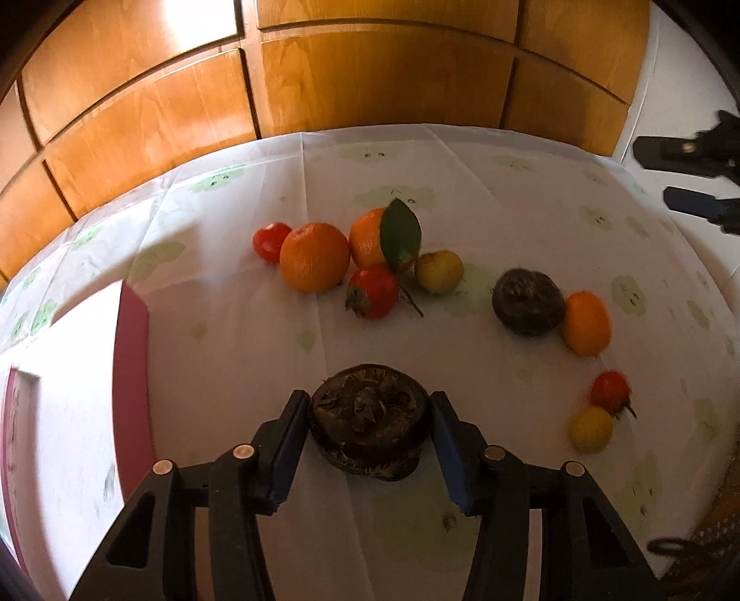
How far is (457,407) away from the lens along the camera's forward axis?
125mm

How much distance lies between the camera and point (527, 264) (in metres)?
0.181

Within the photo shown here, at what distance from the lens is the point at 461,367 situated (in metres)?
0.137

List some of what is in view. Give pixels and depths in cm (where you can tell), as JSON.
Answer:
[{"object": "green leaf", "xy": [401, 234], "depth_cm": 13.9}, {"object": "small red fruit", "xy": [611, 387]}]

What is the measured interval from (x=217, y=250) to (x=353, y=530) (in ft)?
0.629

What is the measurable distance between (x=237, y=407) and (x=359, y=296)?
0.080 metres

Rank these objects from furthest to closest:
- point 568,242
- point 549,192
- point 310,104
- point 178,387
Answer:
point 310,104
point 549,192
point 568,242
point 178,387

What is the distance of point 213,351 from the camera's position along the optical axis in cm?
13.7

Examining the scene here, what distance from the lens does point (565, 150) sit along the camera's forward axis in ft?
1.143

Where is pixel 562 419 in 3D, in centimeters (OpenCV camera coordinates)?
(10.3, 5.1, 11.9)

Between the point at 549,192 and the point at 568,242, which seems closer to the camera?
the point at 568,242

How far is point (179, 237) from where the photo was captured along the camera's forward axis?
191mm

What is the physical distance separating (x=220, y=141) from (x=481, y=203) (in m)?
0.344

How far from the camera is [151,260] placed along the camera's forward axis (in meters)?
0.178

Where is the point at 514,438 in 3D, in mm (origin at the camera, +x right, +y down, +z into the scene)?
(70, 56, 115)

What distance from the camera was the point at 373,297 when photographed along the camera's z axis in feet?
0.447

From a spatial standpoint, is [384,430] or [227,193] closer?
[384,430]

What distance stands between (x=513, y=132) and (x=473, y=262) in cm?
36.4
